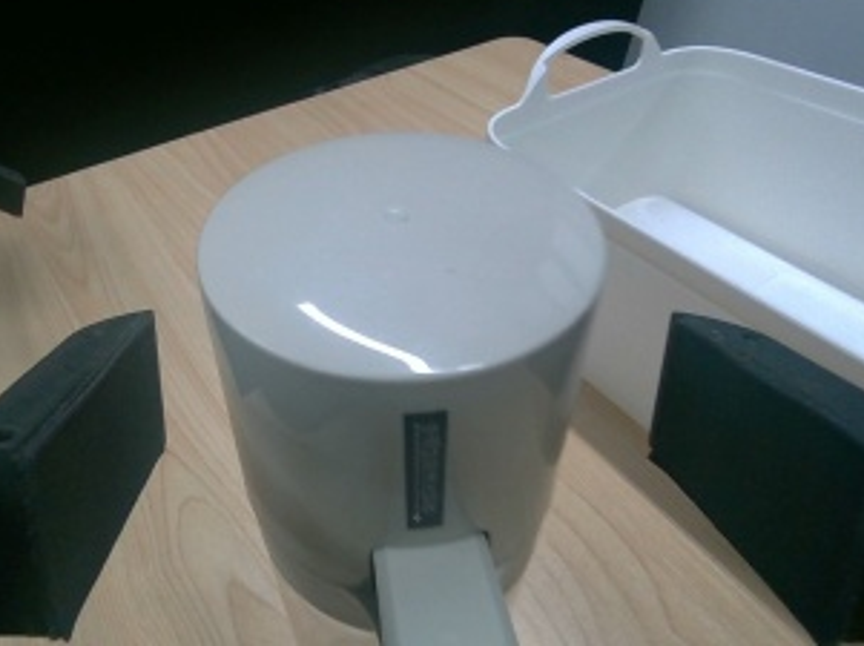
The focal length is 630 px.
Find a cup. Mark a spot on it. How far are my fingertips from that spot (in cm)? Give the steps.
Where the fingertips would meet: at (401, 337), depth ≈ 11.2 cm
Cup: at (400, 254), depth ≈ 8.2 cm
Forward = object depth - fingertip depth = 8.2 - 11.2 = -3.0 cm
Right of the fingertips ≈ -0.2 cm
Down from the fingertips ≈ -1.3 cm
Distance = √(forward² + right² + down²) = √((-3.0)² + (-0.2)² + (-1.3)²) = 3.3 cm
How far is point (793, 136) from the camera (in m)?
0.323
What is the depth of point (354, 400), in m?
0.070
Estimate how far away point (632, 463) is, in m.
0.261
